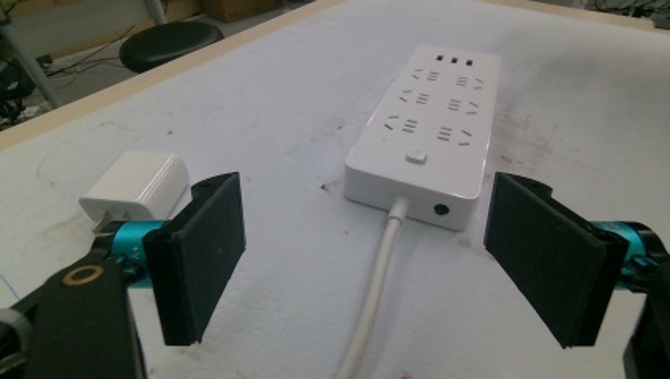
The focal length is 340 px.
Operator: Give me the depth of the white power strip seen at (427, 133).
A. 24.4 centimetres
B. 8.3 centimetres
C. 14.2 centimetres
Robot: A.
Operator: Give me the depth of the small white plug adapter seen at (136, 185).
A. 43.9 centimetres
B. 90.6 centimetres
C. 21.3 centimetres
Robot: C.
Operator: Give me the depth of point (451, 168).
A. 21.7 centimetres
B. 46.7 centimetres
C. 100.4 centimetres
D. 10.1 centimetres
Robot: A.
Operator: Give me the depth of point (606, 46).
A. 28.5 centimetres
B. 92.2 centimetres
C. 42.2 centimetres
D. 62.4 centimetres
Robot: C.
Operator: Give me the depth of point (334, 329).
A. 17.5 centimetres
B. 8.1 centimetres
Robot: A.
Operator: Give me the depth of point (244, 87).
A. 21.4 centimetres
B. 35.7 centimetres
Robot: B.
